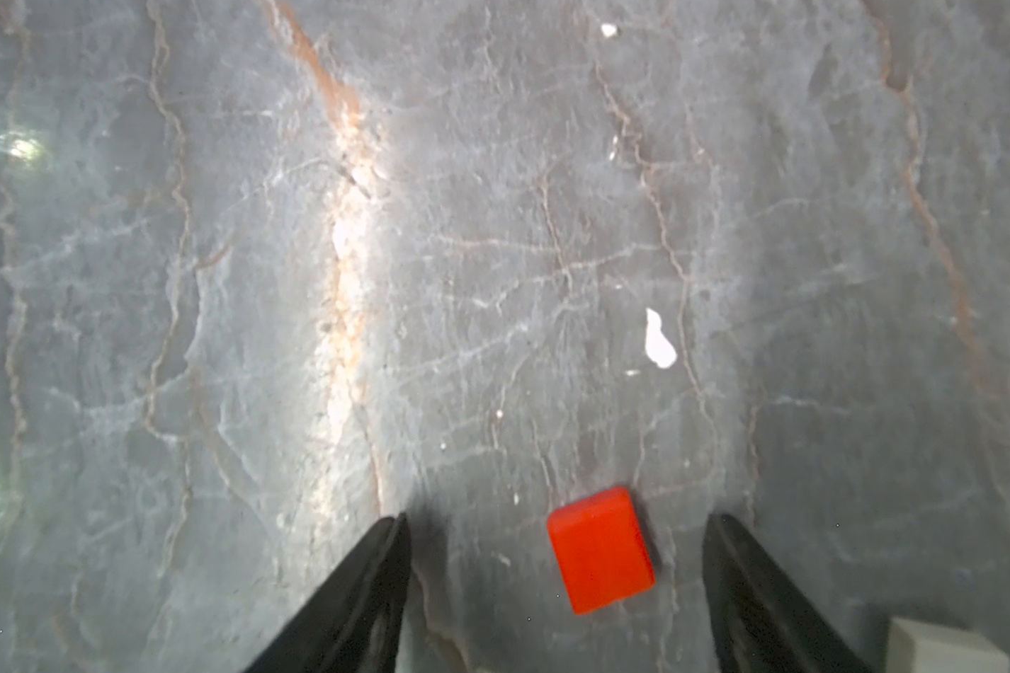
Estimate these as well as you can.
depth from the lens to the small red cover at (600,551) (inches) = 3.6
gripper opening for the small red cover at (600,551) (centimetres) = 1.8
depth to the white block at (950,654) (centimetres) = 8.8
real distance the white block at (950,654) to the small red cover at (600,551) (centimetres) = 6.7
